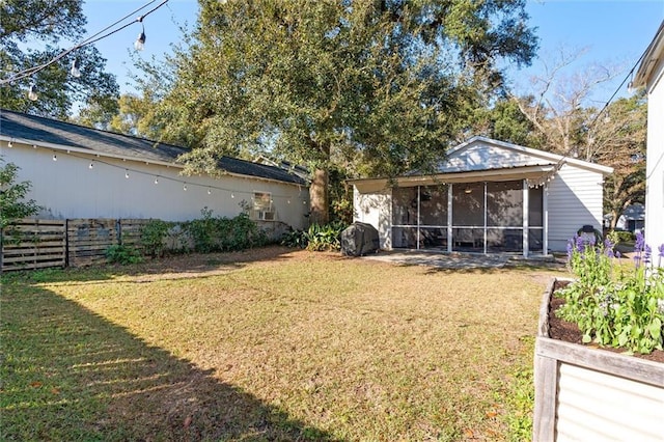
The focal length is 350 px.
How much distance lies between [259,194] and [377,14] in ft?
27.1

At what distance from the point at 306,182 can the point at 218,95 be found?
27.2ft

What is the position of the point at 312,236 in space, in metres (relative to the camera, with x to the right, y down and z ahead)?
(-0.70, 0.55, 12.61)

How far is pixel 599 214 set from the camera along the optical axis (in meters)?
12.1

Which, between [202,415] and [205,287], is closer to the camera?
[202,415]

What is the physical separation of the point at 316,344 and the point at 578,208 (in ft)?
41.4

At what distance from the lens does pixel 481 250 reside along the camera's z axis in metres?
12.6

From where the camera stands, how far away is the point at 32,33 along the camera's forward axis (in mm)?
15570

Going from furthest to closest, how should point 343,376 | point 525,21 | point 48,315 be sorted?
point 525,21 > point 48,315 > point 343,376

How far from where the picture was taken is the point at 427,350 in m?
3.73

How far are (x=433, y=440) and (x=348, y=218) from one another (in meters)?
13.7

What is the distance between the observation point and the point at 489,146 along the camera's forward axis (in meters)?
13.4

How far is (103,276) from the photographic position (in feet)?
24.1

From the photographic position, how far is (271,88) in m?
8.02

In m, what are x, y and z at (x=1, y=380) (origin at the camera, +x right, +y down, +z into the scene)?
(-2.84, 1.37, 2.97)

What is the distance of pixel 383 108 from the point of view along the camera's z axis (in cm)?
799

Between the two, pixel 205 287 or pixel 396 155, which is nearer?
pixel 205 287

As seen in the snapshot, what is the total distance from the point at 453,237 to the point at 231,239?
8797 millimetres

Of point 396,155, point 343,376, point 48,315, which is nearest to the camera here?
point 343,376

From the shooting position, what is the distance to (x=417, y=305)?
217 inches

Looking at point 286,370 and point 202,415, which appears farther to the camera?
point 286,370

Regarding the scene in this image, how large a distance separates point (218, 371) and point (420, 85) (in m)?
7.65

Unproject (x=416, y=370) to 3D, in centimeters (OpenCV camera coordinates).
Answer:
(80, 142, 327)
